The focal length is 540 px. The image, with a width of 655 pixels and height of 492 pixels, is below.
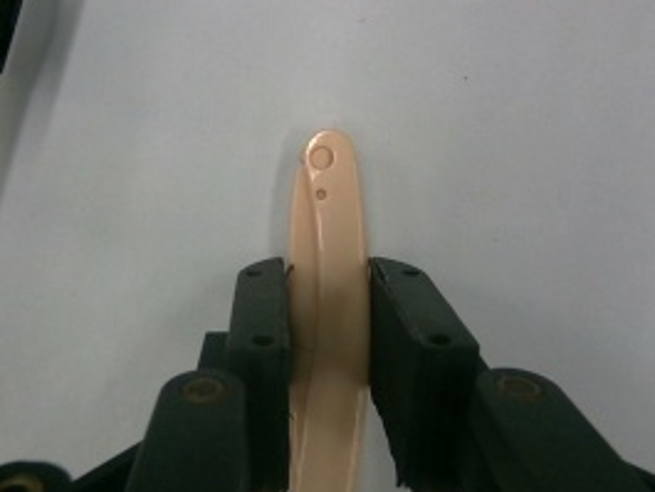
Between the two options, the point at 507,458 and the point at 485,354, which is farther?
the point at 485,354

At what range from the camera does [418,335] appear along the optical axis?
0.073 metres

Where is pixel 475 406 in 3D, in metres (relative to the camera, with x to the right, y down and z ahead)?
(0.019, 0.021, 0.069)

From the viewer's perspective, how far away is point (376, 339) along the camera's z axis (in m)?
0.088

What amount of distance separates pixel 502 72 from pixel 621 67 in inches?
1.03

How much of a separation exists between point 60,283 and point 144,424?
3.4 centimetres

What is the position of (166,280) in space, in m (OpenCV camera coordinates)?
(-0.033, 0.007, 0.108)

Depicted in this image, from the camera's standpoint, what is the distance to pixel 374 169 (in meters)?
0.114

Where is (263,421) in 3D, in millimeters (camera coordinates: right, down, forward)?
(-9, 24, 72)

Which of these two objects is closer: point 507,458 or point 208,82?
point 507,458

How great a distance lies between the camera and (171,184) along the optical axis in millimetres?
109

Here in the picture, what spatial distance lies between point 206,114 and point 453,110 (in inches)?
2.04

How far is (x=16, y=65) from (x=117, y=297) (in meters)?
0.052

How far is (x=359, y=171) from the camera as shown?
0.112 metres

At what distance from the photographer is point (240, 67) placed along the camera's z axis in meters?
0.112

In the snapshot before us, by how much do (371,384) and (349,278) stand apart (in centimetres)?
1.8

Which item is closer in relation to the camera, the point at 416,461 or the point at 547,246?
the point at 416,461

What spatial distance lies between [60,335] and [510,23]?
115 millimetres

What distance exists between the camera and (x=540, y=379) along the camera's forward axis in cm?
7.3

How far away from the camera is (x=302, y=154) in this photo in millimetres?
111

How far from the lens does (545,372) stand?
11.7 centimetres
